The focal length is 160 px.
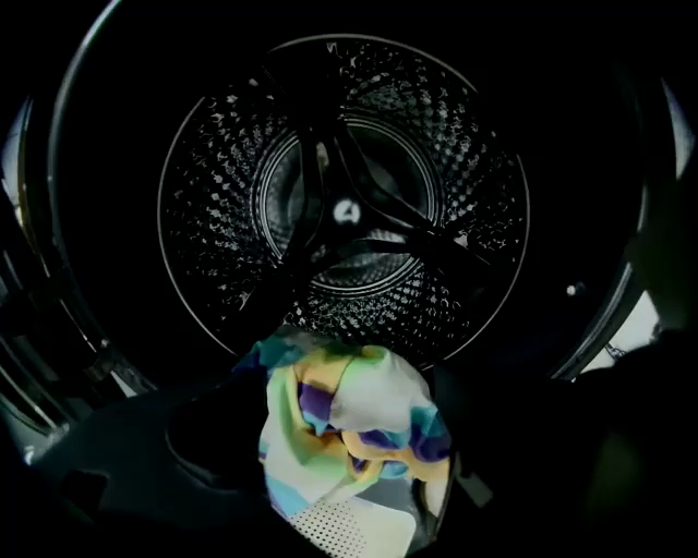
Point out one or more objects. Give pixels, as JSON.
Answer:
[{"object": "striped cloth", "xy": [326, 436]}]

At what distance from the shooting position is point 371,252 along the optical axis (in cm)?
49.0

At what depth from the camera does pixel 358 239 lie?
0.469 metres

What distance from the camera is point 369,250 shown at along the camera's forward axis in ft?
1.596
